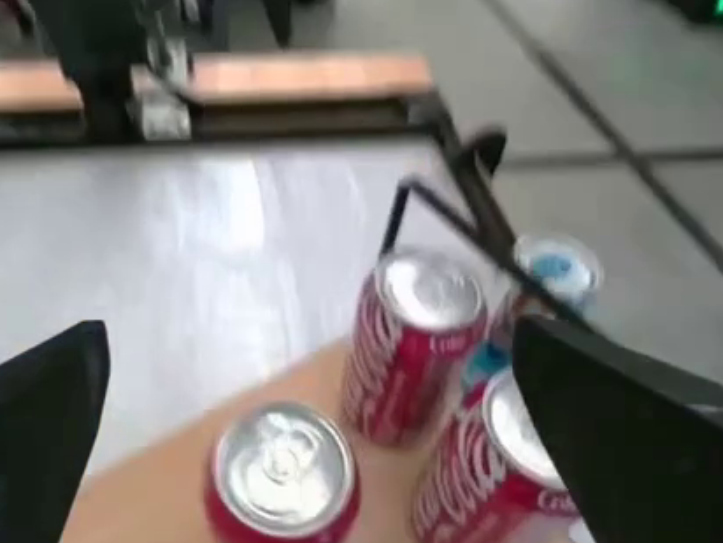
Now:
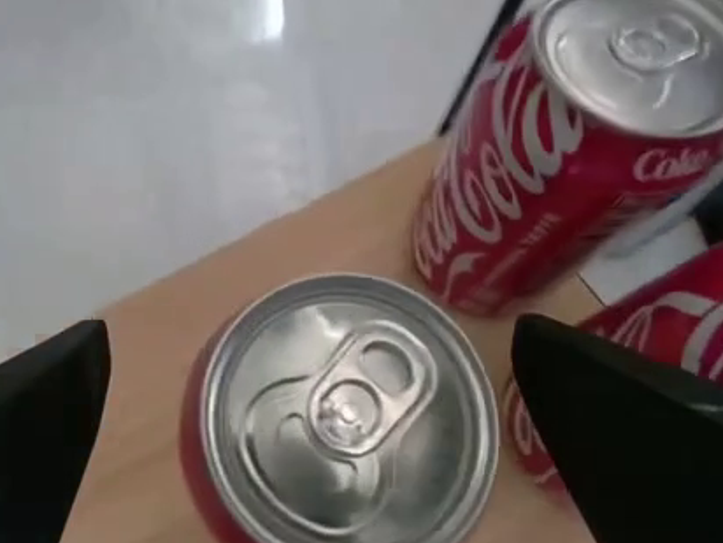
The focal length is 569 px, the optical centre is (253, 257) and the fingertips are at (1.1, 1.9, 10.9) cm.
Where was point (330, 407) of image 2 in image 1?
[273, 460]
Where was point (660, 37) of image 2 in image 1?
[437, 278]
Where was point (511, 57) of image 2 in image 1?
[368, 291]
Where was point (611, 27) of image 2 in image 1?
[413, 275]
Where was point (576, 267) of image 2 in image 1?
[439, 408]
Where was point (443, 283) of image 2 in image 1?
[362, 424]
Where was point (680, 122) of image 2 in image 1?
[447, 320]
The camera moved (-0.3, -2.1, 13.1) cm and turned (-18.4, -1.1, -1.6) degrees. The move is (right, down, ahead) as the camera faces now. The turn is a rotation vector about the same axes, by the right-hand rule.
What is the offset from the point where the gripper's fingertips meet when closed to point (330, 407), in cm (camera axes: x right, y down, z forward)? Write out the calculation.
Same point in image 1: (273, 460)
Lens distortion: small
With the camera's turn undone = (273, 460) rotated by (18.4, 1.1, 1.6) degrees = (280, 270)
Shift in y = 270 − 407 = -137 px
Pixels from centre = 270 − 257 = 13 px
Depth = (focal length × move down − pixels from centre × move ahead) ÷ shift = (569 × (-2.1) − 13 × 13.1) ÷ (-137) = (-1194.9 − 170.3) ÷ (-137) = -1365.2 ÷ (-137) = 10.0 cm
Right of the camera = (x − centre x) × depth ÷ focal length = (330 − 253) × 10.0 ÷ 569 = 1.4 cm
Down from the camera = (y − centre y) × depth ÷ focal length = (407 − 257) × 10.0 ÷ 569 = 2.6 cm
From the fingertips = (right, down, depth) − fingertips = (1.4, 2.6, 10.0) − (1.1, 1.9, 10.9) = (0.3, 0.7, -0.9) cm
Would closing now pinch that exact spot? yes
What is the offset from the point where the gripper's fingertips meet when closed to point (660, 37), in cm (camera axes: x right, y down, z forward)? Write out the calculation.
Same point in image 1: (437, 278)
Lens distortion: small
With the camera's turn undone = (437, 278) rotated by (18.4, 1.1, 1.6) degrees = (459, 96)
Shift in x = 459 − 660 = -201 px
Pixels from centre = 459 − 253 = 206 px
Depth = (focal length × move right − pixels from centre × move ahead) ÷ shift = (569 × (-0.3) − 206 × 13.1) ÷ (-201) = (-170.7 − 2698.6) ÷ (-201) = -2869.3 ÷ (-201) = 14.3 cm
Right of the camera ≈ 10.4 cm
Down from the camera ≈ -5.6 cm
From the fingertips = (right, down, depth) − fingertips = (10.4, -5.6, 14.3) − (1.1, 1.9, 10.9) = (9.3, -7.5, 3.4) cm
Would closing now pinch that exact spot? no
